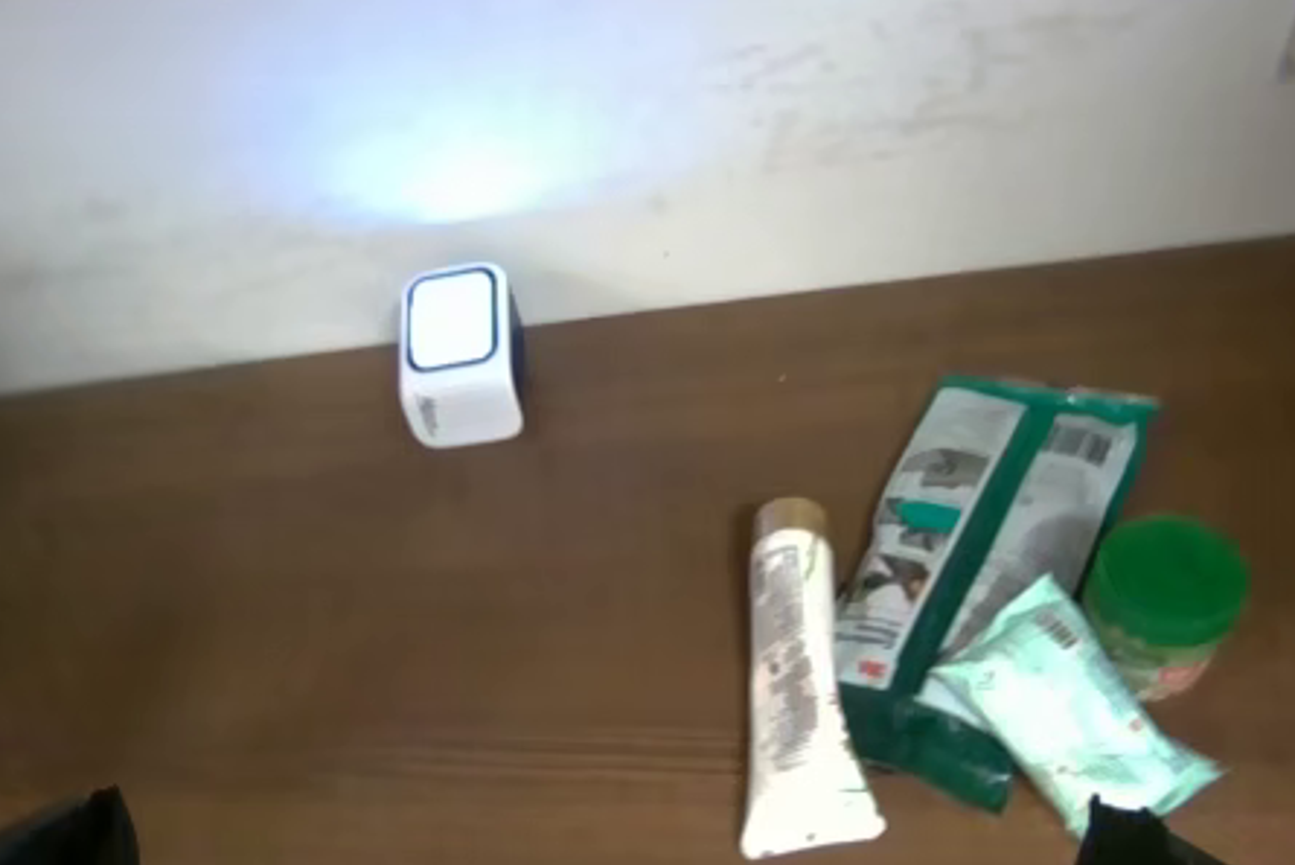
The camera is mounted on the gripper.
Suppose a laser rangefinder on the camera measures both. Which reflection returns sooner, the jar or the white barcode scanner? The jar
On which side should I place a label so it sits over the packet at (x=1031, y=674), left or right? Right
If one arm comes in from the left edge of the photo and another from the right, which arm is nearer to the jar, right or left? Right
Is it true that the jar is anywhere but the left half of the image? Yes
After releasing the white barcode scanner, which way in the camera image should the wrist move to get to the packet at (x=1031, y=674), right or left? Right
Which fits the blank to make this true, closer to or farther from: 'the white barcode scanner is ___ the camera than the jar'? Farther from
